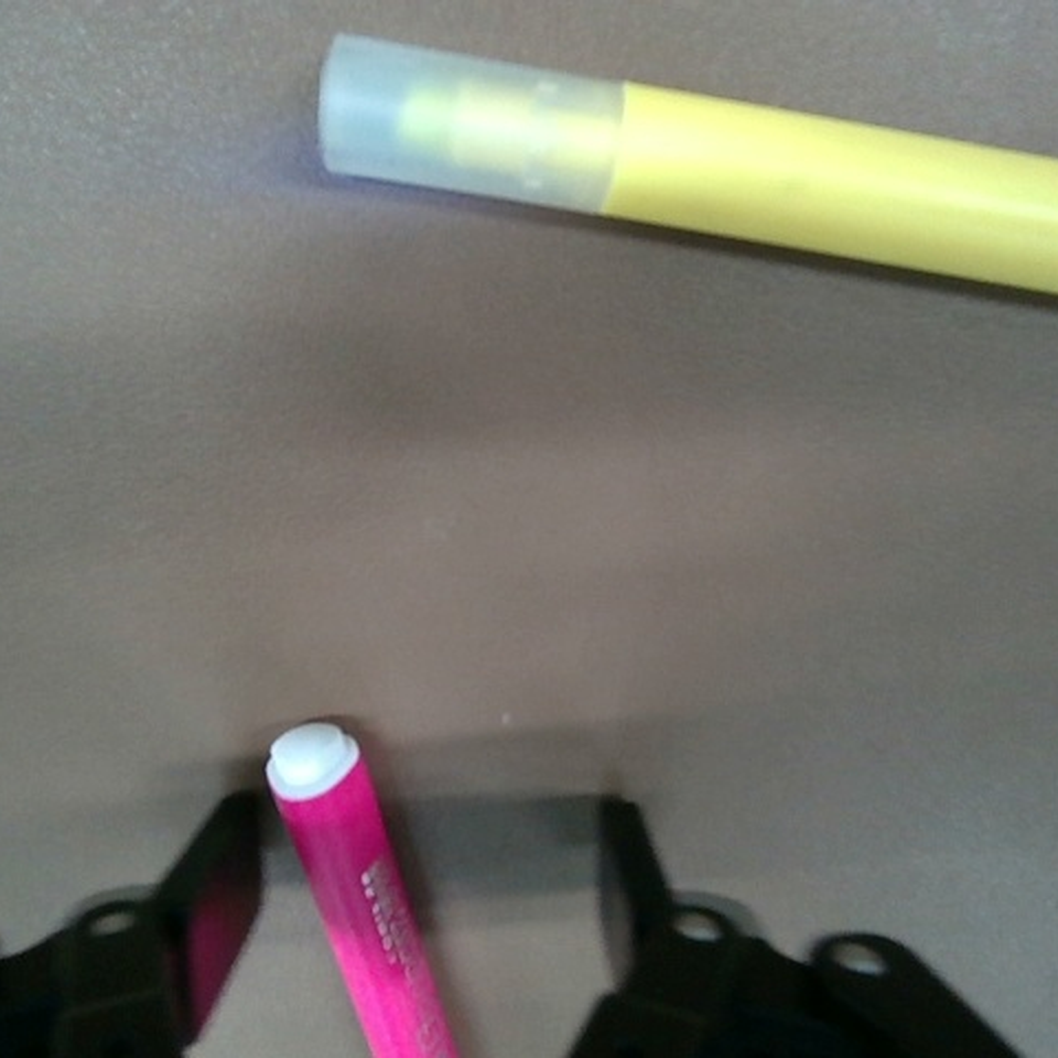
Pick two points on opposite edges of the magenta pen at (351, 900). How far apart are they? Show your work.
True span: about 1.6 cm
Opposite edges: (317, 912), (405, 882)
Span in pixels = sqrt((405 - 317)^2 + (912 - 882)^2) = 93 px
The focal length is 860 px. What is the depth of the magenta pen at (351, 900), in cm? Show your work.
Distance = focal length * true span / span in pixels = 860 * 1.6 / 93 = 14.8 cm
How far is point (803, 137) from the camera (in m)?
0.10
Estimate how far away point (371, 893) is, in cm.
14.4
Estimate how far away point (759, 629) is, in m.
0.14
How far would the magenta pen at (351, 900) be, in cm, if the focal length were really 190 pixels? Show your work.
Distance = focal length * true span / span in pixels = 190 * 1.6 / 93 = 3.3 cm
